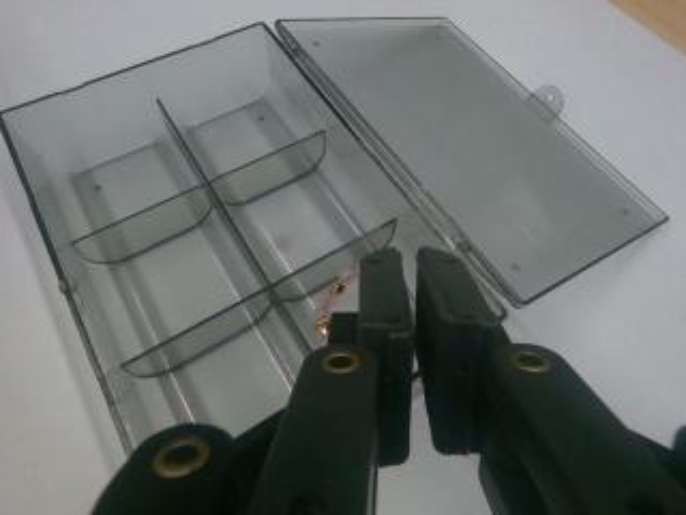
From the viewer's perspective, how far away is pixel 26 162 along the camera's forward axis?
193 mm

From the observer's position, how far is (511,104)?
0.267m

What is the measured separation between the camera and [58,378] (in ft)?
0.622

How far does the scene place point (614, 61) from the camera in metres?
0.291

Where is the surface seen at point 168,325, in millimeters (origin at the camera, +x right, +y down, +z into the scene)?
(-74, 29, 200)

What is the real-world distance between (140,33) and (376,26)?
0.148m

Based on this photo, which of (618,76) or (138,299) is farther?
(618,76)

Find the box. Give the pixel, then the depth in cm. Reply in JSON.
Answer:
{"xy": [170, 215], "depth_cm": 20.9}

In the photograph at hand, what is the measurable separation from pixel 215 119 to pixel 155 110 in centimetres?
3.4

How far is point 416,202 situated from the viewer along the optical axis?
0.587ft

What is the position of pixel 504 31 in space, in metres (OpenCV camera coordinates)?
(0.107, -0.150, 0.304)

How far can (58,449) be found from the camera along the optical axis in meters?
0.177

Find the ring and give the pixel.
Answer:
(333,307)

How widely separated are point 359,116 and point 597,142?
0.147 meters

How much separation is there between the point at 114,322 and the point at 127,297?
0.48 inches

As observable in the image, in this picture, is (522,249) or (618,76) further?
(618,76)

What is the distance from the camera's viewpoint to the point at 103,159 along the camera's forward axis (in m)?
0.240

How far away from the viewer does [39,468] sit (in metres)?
0.174
